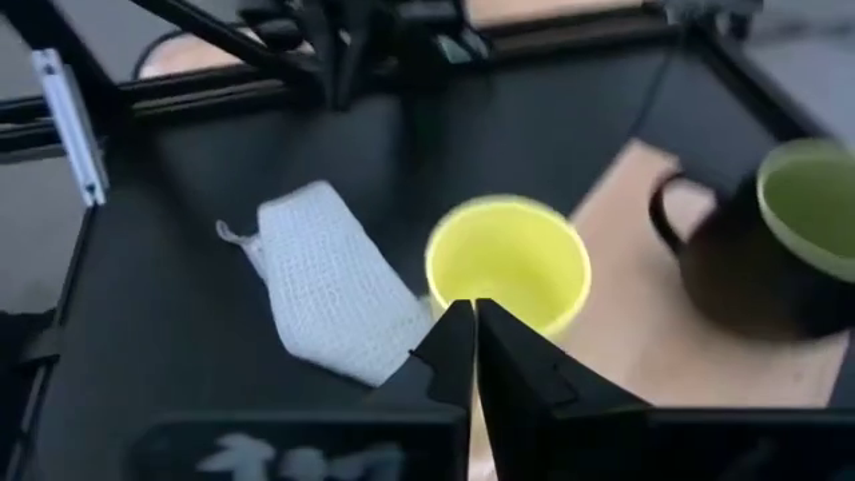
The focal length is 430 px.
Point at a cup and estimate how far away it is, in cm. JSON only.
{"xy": [767, 253], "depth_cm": 22.2}
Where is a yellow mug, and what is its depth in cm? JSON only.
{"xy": [505, 255], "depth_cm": 27.0}
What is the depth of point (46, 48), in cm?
40.5
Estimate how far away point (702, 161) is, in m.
0.439
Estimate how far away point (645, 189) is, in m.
0.369
